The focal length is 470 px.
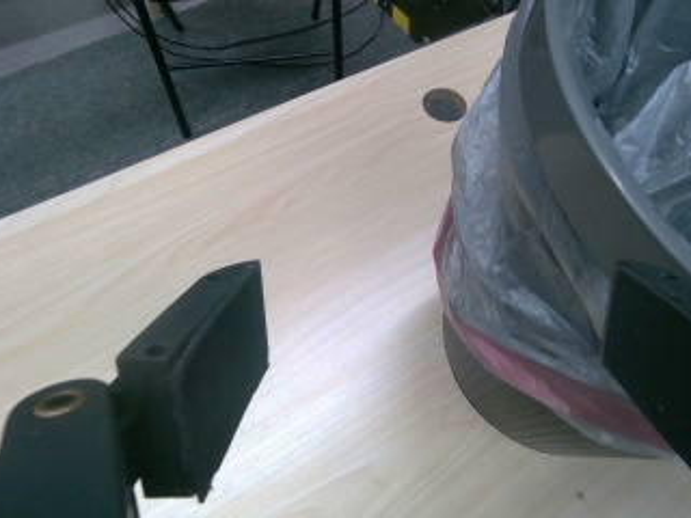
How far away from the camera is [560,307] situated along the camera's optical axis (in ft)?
0.56

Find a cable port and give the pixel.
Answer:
[443, 104]

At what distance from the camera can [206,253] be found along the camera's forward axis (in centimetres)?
42.0

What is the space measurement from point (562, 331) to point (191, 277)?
32.0 cm

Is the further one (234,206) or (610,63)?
(234,206)

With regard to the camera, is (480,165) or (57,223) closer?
(480,165)

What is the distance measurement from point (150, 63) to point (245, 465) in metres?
1.35

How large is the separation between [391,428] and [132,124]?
121.7 centimetres

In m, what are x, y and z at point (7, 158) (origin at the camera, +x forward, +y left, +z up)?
(1.244, 0.842, 0.252)

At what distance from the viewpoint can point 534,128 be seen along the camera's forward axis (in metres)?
0.14

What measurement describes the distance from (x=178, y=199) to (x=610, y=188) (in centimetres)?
39.7

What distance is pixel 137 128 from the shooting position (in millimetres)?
1292

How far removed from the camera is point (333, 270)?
415mm

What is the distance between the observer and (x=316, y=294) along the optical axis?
40.5 centimetres

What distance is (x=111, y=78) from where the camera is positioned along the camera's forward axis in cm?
136.5

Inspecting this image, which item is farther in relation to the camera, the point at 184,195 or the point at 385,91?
the point at 385,91

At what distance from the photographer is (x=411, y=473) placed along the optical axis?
0.34 m

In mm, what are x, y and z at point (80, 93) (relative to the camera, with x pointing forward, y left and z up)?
(1340, 720, 453)
